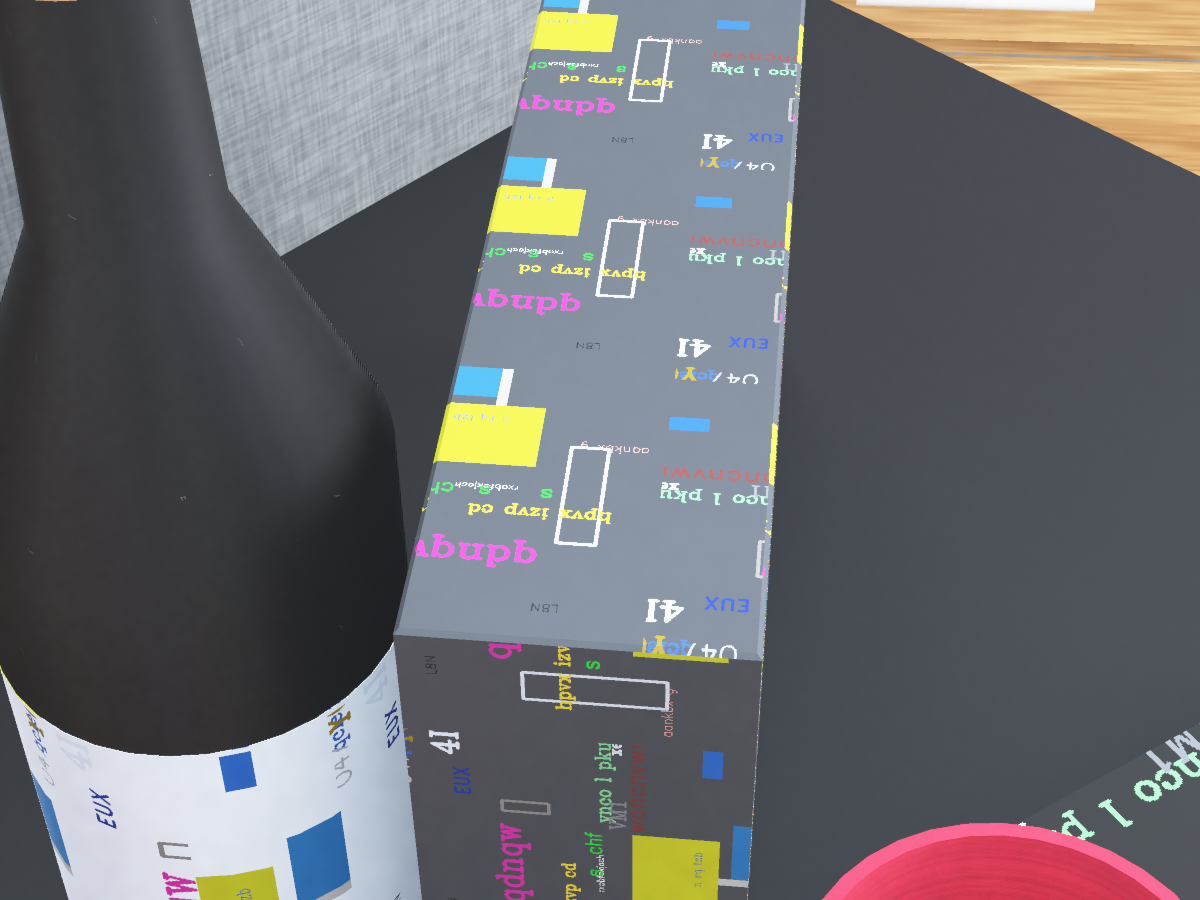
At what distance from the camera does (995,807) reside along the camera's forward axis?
548 millimetres

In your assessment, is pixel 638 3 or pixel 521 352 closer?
pixel 521 352

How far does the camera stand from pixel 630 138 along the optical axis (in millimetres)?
418

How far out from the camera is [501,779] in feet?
1.136

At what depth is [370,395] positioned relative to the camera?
0.372 metres

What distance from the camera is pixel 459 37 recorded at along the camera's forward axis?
28.74 inches

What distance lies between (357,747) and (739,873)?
3.01 inches

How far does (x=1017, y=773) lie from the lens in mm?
556

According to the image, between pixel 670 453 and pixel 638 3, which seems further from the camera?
pixel 638 3

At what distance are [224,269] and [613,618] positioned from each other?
0.081 m

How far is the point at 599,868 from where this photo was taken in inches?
14.16

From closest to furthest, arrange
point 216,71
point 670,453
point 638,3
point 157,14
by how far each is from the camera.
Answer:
point 157,14, point 670,453, point 638,3, point 216,71

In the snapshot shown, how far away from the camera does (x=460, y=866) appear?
36.3 cm

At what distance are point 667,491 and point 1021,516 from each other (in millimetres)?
300

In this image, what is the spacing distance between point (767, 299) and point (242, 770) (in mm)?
123

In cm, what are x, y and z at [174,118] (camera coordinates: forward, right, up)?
(31.7, -6.2, 4.8)

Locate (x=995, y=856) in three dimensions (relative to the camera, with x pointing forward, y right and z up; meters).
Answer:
(0.425, 0.078, -0.080)

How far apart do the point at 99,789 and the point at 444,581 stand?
0.091m

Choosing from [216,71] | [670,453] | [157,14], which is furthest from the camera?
[216,71]

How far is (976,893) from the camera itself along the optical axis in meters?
0.431

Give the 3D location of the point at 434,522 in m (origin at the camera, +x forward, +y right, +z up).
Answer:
(0.342, -0.026, -0.011)

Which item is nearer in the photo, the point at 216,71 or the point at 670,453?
the point at 670,453
